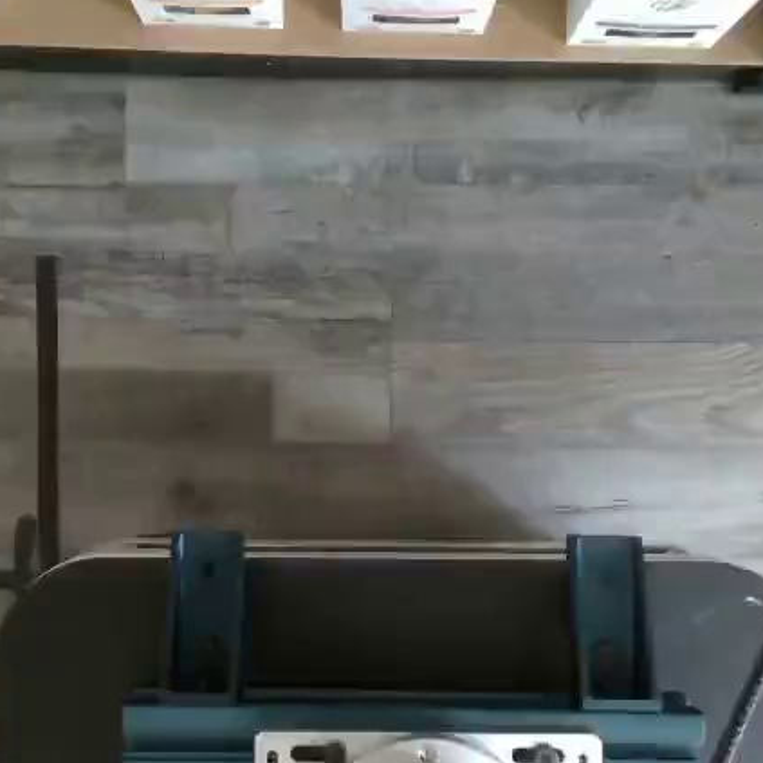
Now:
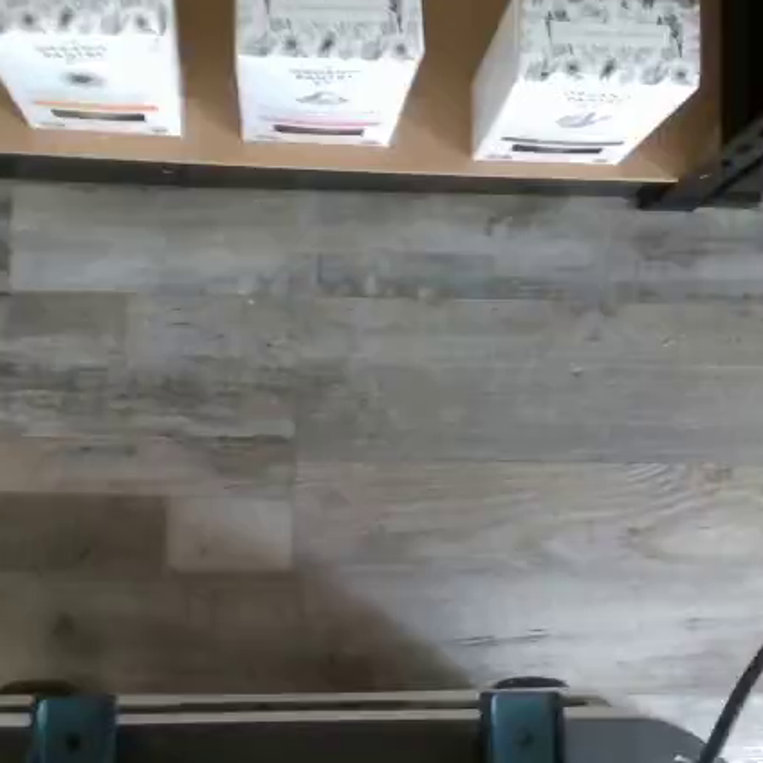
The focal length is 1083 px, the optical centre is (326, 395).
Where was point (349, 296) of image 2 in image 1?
[443, 184]
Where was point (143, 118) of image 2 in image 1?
[248, 11]
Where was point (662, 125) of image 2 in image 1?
[755, 7]
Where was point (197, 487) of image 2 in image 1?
[300, 366]
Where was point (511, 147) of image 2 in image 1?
[605, 31]
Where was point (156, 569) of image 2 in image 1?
[263, 440]
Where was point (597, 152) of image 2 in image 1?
[691, 35]
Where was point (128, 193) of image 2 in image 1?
[234, 87]
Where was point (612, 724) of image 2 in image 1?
[687, 566]
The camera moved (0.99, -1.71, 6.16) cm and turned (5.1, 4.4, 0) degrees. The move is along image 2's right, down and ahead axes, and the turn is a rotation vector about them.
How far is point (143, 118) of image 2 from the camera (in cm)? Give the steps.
Same point in image 1: (248, 11)
Lens distortion: small
Corrected for the turn = (248, 11) rotated by (-5.1, -4.4, 0) degrees = (167, 114)
Disparity in x = 167 - 143 = 24 px
Pixels from centre = 167 - 326 = -159 px
Depth = (focal length · move right - pixels from centre · move ahead) / disparity = (1083 · 0.99 - (-159) · 6.16) / 24 = (1072.17 - (-979.44)) / 24 = 2051.61 / 24 = 85.5 cm
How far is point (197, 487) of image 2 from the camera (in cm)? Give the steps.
Same point in image 1: (300, 366)
Lens distortion: small
Corrected for the turn = (300, 366) rotated by (-5.1, -4.4, 0) degrees = (216, 463)
Disparity in y = 463 - 487 = -24 px
Pixels from centre = 463 - 395 = 68 px
Depth = (focal length · move down - pixels from centre · move ahead) / disparity = (1083 · (-1.71) - 68 · 6.16) / (-24) = (-1851.93 - 418.88) / (-24) = -2270.81 / (-24) = 94.6 cm
